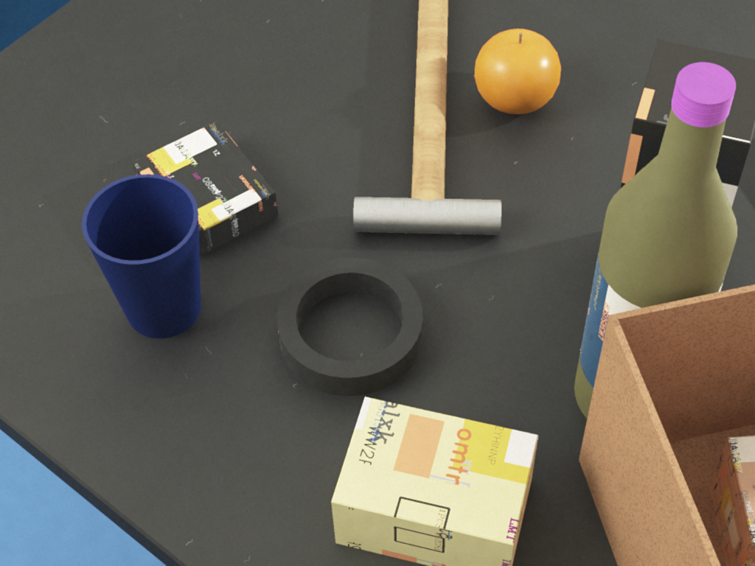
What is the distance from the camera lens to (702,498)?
870 millimetres

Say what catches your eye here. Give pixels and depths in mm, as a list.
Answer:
- box [433, 487]: 816 mm

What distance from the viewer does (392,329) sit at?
958 mm

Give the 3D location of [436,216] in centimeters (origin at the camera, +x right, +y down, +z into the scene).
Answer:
(4.4, -5.0, 98.9)

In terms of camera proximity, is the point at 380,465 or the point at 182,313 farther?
the point at 182,313

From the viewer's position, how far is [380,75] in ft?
3.64

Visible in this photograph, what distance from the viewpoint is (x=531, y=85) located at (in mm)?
1036

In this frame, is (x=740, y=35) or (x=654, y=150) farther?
(x=740, y=35)

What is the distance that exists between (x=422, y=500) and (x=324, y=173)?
330 millimetres

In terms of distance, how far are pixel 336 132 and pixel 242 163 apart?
0.10 metres

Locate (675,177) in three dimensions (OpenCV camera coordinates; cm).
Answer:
(16.1, -5.7, 72.0)

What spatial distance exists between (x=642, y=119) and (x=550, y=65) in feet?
0.79

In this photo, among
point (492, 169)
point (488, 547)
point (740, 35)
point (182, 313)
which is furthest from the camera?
point (740, 35)

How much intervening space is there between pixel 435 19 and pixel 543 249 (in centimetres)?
23.9

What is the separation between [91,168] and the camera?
1.06 metres

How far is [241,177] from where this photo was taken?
1.01m

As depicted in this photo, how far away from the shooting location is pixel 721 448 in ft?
2.92

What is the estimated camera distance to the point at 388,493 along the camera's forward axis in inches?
32.07
